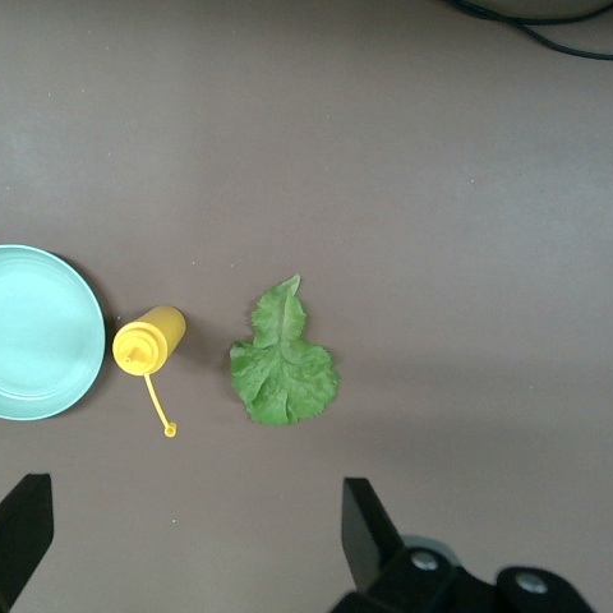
Query: Reading the scene right to left like a line of text, which comes first, the leaf or the yellow squeeze bottle located at (144, 344)?
Result: The leaf.
Query: One person says the yellow squeeze bottle located at (144, 344) is left of the leaf in the camera view; another says right. Which word did the mistaken person use: right or left?
Result: Right.
